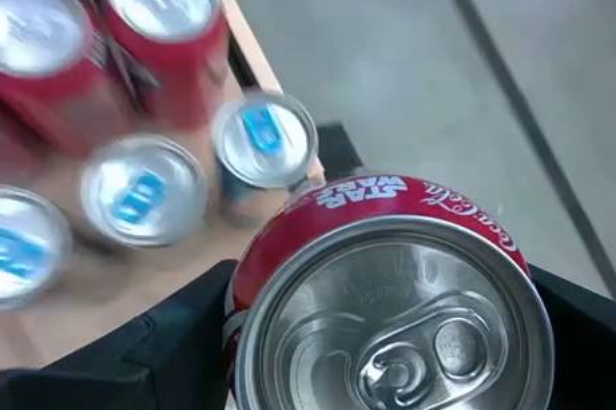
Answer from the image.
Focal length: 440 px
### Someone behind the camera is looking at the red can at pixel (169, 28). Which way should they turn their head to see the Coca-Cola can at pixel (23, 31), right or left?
Left.

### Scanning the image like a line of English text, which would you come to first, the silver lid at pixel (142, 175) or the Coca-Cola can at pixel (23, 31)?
The Coca-Cola can.

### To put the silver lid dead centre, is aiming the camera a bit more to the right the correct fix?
No.

